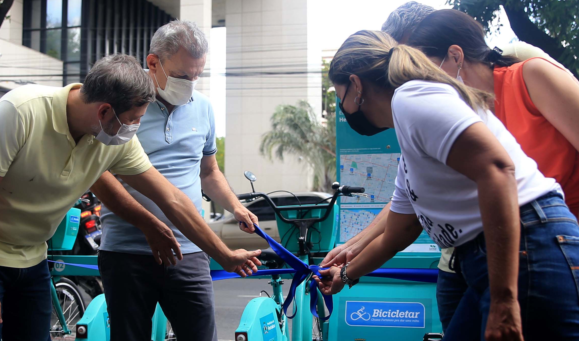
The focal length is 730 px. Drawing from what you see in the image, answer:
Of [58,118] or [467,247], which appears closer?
[467,247]

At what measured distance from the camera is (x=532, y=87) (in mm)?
2353

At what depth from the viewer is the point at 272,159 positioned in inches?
1372

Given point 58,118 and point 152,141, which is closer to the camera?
point 58,118

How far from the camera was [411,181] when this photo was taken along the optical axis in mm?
2165

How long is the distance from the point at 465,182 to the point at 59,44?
31167 millimetres

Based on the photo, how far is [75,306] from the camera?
584cm

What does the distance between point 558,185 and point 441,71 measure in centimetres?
45

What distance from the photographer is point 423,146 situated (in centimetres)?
199

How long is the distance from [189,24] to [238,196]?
153 centimetres

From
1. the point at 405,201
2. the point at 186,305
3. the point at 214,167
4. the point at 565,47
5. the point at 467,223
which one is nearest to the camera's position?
the point at 467,223

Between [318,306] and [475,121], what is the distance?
184 cm

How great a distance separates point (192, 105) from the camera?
3.50 metres

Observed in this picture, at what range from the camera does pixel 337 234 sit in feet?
15.4

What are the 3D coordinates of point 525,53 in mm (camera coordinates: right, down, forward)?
(784, -390, 2544)

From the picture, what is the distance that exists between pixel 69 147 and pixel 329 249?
223cm

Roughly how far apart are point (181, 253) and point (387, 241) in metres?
0.93

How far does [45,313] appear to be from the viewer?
2.94 metres

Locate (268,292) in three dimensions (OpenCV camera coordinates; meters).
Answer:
(-0.13, 0.74, 4.42)

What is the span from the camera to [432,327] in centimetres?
414

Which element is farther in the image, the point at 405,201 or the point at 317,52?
the point at 317,52

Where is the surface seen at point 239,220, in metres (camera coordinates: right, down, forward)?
(-0.25, 0.25, 3.64)

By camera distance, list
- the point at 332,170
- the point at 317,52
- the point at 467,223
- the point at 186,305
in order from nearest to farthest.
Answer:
the point at 467,223
the point at 186,305
the point at 317,52
the point at 332,170
